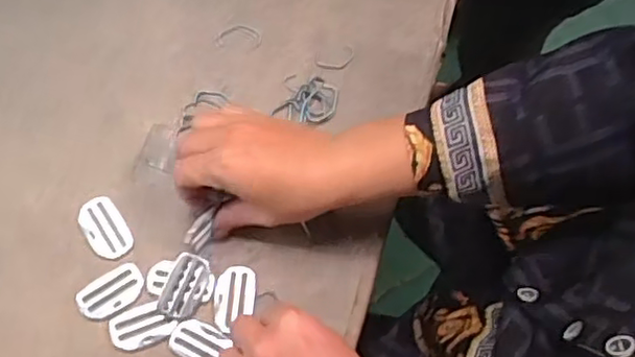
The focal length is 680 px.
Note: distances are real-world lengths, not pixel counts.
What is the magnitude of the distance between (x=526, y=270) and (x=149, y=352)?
267mm

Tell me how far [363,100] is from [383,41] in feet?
0.176

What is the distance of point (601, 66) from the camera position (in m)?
0.406

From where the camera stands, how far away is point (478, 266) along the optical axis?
0.620m

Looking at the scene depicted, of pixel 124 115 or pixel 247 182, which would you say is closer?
pixel 247 182

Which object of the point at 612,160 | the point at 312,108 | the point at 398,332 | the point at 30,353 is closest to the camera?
the point at 612,160

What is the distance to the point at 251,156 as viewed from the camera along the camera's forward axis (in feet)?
1.371

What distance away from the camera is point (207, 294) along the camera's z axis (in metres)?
0.481

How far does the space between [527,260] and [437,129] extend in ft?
0.421

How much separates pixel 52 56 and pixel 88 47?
2.7cm

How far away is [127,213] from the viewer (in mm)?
495

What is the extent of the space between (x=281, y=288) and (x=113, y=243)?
125mm

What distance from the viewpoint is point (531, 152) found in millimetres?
411

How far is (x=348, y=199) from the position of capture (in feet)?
1.413

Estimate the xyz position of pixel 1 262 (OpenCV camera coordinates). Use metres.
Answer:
(-0.222, 0.059, 0.480)

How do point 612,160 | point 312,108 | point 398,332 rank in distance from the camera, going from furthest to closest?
point 398,332, point 312,108, point 612,160

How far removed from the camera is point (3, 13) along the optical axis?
0.538 meters

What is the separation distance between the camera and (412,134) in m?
0.424

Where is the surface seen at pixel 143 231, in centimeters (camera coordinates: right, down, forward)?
(-12.5, 3.8, 49.3)

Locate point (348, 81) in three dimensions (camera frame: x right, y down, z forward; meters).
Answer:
(0.024, -0.076, 0.535)

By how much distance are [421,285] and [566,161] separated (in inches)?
35.75

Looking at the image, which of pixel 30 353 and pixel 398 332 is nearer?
pixel 30 353

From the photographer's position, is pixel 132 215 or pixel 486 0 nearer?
pixel 132 215
